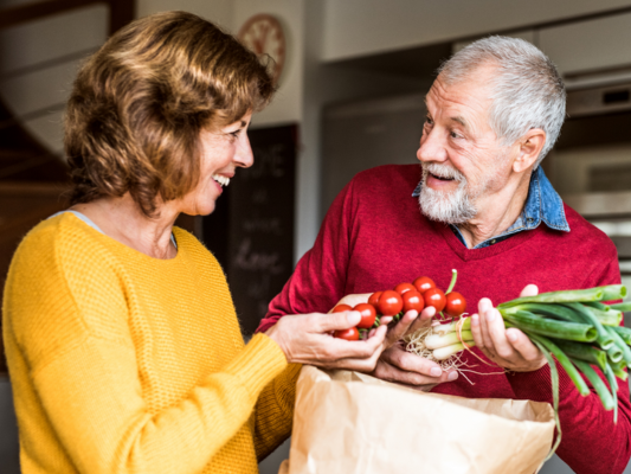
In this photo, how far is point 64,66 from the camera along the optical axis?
194 inches

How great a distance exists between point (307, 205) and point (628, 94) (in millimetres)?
1712

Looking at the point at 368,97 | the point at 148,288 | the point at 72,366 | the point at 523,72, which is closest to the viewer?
the point at 72,366

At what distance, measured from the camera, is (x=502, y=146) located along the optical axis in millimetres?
1489

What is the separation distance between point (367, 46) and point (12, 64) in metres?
3.16

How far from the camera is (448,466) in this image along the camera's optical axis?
3.14 feet

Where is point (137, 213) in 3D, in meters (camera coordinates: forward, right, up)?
(1.17, -0.30, 0.04)

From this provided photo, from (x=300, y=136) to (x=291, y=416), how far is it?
2495 millimetres

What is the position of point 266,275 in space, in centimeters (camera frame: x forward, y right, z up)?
(371, -26, -20)

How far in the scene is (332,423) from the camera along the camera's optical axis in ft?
3.31

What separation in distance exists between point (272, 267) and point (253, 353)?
265 cm

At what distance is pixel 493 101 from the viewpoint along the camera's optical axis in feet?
4.78

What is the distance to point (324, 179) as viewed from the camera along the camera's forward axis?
377cm

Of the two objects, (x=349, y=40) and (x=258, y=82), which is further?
(x=349, y=40)

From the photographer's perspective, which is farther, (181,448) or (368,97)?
(368,97)

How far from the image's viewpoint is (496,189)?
4.96 ft

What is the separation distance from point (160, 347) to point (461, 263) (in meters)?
0.69

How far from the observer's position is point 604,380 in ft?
4.32

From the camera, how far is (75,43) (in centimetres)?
487

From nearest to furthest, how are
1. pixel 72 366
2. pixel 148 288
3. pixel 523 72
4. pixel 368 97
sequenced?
pixel 72 366 → pixel 148 288 → pixel 523 72 → pixel 368 97

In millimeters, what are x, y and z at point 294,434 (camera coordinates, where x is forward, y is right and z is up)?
(1066, -33, -302)

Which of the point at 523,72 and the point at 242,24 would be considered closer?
the point at 523,72

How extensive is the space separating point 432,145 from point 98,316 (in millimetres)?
820
